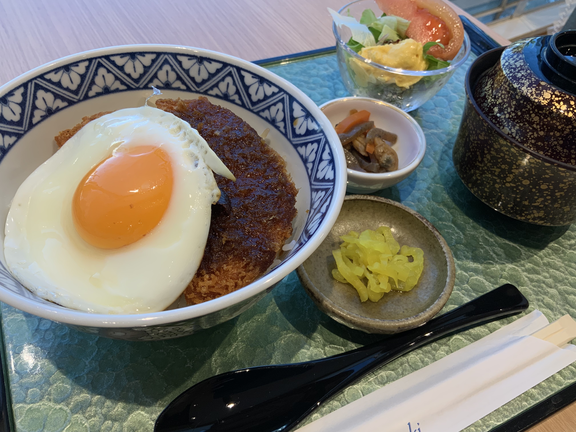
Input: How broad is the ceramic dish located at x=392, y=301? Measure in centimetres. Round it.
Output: 9cm
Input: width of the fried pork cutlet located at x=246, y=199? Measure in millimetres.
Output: 96mm
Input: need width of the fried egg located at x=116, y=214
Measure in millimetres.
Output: 108mm
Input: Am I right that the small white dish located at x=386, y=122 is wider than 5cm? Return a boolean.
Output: true
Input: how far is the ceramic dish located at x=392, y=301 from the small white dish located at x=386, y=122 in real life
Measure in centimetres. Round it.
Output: 15cm
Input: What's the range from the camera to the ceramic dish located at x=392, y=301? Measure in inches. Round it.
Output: 11in
